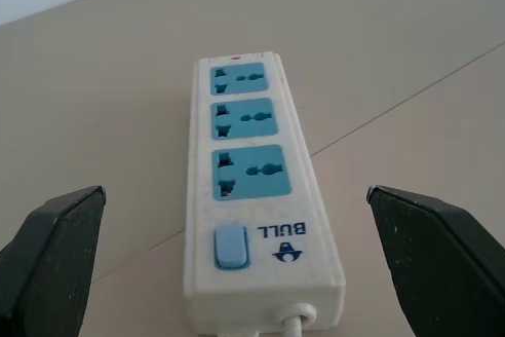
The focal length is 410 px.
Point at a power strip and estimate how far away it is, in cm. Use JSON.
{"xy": [263, 266], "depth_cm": 13.0}
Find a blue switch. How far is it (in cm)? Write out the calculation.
Position in the image: (231, 239)
Edge pixels: (215, 248), (248, 245)
Size in the image = √((248 - 215)² + (248 - 245)²) = 33 px
True size ≈ 1.1 cm
Distance = focal length · true size / size in the image = 410 · 1.1 / 33 = 13.7 cm
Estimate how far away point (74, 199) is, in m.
0.088
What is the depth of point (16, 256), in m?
0.066
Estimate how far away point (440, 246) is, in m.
0.073
